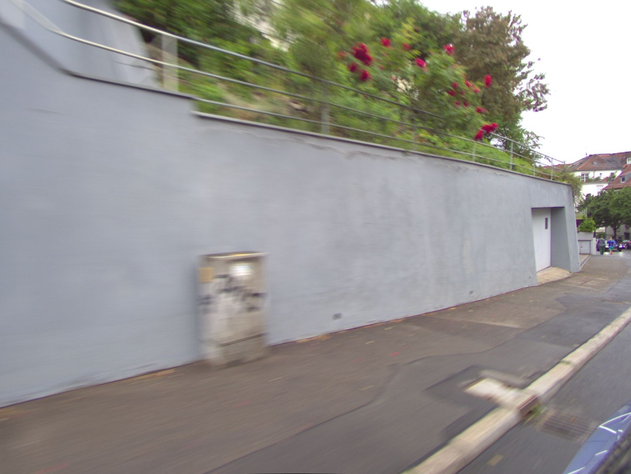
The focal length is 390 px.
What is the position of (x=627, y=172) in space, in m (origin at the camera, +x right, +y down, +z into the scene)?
(57.81, -11.52, 75.65)

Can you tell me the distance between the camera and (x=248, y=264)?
404cm

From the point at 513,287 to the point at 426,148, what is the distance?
4.11 meters

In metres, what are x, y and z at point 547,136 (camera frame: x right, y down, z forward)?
(9.50, -3.98, 16.57)

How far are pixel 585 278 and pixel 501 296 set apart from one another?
6285mm

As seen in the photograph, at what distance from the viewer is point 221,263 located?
382cm

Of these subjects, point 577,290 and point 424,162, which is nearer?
point 424,162

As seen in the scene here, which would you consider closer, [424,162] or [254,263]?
[254,263]

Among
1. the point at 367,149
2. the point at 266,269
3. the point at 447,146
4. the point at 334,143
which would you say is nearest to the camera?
the point at 266,269

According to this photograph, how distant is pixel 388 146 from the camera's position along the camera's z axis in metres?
6.56

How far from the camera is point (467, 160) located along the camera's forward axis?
8462mm

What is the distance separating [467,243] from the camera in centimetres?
824

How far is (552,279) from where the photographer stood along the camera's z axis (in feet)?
41.9

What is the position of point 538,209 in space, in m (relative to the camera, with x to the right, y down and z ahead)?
(7.69, -0.90, 13.93)

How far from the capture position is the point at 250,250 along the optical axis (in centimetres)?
446

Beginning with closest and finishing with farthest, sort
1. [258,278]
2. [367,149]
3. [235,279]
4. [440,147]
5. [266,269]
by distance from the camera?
[235,279]
[258,278]
[266,269]
[367,149]
[440,147]

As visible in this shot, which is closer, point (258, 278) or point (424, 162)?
point (258, 278)

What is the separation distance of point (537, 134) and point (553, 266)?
5.43 metres

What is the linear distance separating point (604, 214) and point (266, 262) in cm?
8219

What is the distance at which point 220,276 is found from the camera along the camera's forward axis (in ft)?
12.6

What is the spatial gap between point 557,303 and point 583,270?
949cm

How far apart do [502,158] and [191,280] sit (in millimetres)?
9773

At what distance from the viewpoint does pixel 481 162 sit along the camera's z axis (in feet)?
29.3
